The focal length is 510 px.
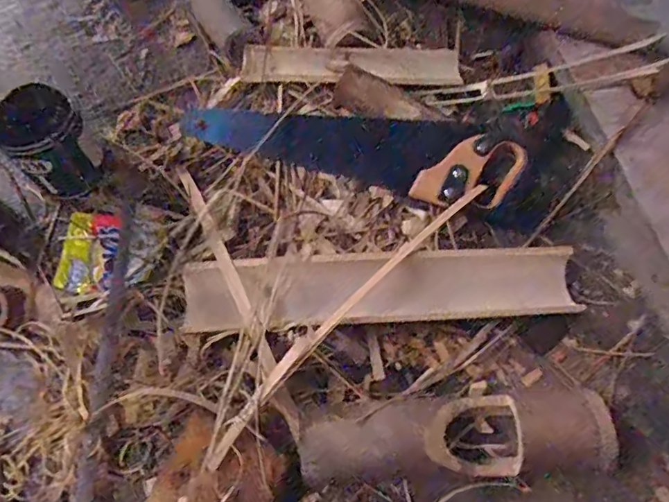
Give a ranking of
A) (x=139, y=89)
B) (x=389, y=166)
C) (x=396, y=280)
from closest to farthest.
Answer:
(x=396, y=280), (x=389, y=166), (x=139, y=89)

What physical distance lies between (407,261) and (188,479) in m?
0.314

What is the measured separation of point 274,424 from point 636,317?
1.421ft

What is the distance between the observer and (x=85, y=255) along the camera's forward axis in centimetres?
62.5

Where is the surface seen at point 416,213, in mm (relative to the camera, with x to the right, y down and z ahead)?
(103, -46, 638)

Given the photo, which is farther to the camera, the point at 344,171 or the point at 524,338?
the point at 344,171

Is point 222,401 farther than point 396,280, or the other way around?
point 396,280

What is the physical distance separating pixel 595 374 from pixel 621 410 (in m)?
0.044

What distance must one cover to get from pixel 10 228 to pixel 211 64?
355 millimetres

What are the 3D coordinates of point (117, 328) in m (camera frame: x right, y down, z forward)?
(-0.242, 0.086, 0.569)

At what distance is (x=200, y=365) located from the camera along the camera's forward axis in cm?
52.9

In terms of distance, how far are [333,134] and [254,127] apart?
11.1cm

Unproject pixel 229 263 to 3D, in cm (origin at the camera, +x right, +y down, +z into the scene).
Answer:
(-11.5, 1.4, 56.0)

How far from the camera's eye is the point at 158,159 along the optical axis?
2.197ft

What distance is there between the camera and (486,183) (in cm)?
62.8

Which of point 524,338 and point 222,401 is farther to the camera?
point 524,338

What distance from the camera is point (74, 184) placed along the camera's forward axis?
2.078 feet

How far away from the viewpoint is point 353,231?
628 millimetres

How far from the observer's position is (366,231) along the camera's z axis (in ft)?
2.062

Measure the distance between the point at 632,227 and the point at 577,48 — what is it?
0.276 metres

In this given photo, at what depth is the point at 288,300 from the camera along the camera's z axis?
0.571 meters

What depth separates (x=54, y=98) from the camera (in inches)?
24.05

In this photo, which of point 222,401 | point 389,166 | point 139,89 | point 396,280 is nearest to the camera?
point 222,401
